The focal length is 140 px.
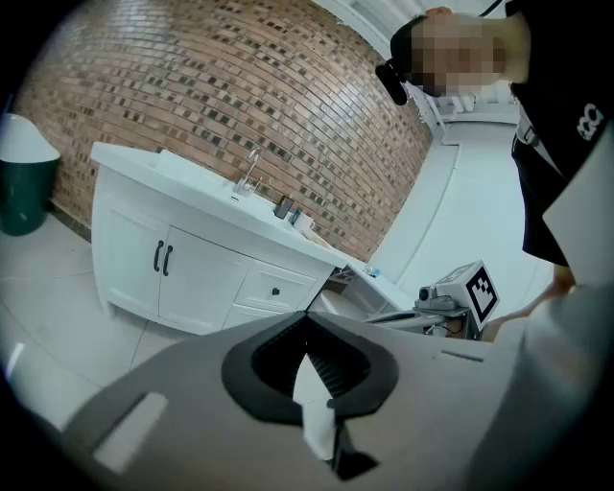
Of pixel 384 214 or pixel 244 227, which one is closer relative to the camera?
pixel 244 227

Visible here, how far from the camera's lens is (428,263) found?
1037mm

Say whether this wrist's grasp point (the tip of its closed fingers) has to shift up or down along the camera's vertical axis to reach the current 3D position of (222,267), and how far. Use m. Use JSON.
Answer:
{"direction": "down", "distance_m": 0.030}

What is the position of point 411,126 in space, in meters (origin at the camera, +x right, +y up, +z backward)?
(1.032, 1.182, -1.038)

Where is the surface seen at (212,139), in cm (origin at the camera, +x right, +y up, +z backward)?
(-52.7, 56.9, -60.8)

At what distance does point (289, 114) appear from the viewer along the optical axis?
2.287 ft

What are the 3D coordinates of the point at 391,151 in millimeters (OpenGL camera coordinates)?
(747, 819, -1072)

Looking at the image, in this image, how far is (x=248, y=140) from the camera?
0.686 m

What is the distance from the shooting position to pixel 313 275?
2.019 ft

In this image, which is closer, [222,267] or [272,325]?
[272,325]

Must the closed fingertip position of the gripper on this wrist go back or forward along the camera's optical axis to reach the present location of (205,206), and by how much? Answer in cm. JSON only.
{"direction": "forward", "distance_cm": 22.4}

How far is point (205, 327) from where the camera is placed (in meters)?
0.520

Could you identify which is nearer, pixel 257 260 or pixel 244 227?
pixel 244 227

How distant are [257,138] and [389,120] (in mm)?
1117

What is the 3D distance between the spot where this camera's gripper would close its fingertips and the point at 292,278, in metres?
0.485

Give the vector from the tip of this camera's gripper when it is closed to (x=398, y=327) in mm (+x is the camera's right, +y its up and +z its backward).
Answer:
(83, -32, -10)

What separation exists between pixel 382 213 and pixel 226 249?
4.428 feet

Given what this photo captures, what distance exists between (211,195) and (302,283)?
18.60 inches

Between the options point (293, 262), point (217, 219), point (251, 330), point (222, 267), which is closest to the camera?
point (251, 330)

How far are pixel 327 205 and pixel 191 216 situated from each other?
87.2 cm

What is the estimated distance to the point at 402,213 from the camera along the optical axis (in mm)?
1377

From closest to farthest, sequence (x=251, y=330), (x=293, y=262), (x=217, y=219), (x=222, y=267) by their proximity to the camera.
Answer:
(x=251, y=330) < (x=217, y=219) < (x=222, y=267) < (x=293, y=262)

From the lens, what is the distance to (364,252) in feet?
4.682

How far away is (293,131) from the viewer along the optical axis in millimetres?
752

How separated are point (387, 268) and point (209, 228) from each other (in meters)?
1.455

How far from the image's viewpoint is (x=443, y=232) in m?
0.996

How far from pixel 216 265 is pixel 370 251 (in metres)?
1.413
